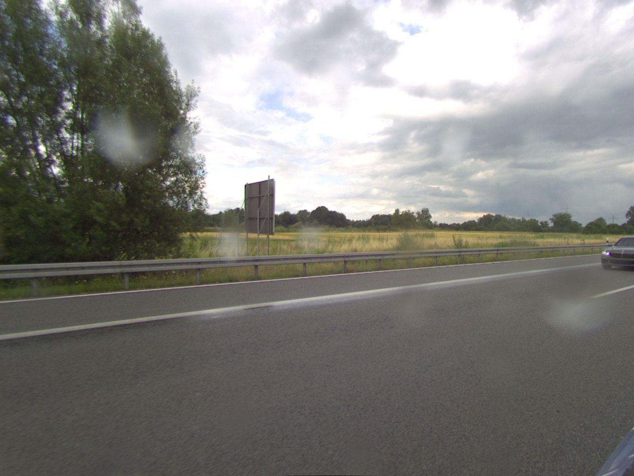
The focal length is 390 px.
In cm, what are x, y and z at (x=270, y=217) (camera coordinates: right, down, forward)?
(-206, -89, 1785)

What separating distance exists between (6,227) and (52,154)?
4217 millimetres

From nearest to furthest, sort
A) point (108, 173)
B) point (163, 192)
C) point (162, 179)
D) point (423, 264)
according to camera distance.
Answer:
point (108, 173)
point (163, 192)
point (162, 179)
point (423, 264)

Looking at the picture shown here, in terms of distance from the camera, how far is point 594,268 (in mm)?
16404

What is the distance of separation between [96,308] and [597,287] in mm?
12365

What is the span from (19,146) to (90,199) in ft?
12.4

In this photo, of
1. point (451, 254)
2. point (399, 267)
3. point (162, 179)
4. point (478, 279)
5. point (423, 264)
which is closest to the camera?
point (478, 279)

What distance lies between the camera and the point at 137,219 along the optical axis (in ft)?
39.7

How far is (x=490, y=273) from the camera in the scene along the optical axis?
561 inches

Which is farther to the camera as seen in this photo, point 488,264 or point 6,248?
point 488,264

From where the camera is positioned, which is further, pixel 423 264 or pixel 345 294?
pixel 423 264

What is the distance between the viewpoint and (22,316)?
7069 mm

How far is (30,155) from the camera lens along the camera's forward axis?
12.5 meters

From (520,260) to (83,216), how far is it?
2050cm

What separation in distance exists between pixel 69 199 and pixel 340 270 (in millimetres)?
9484

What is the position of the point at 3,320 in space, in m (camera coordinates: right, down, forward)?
(-5.30, 1.35, 6.86)

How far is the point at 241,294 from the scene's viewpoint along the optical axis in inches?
382

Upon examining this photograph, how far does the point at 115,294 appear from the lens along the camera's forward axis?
378 inches

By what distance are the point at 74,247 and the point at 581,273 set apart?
17256mm

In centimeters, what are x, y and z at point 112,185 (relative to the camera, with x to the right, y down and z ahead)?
(-649, -160, 1273)

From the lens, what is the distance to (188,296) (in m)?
9.27

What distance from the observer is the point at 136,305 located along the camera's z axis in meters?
8.10

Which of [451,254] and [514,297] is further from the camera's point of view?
[451,254]
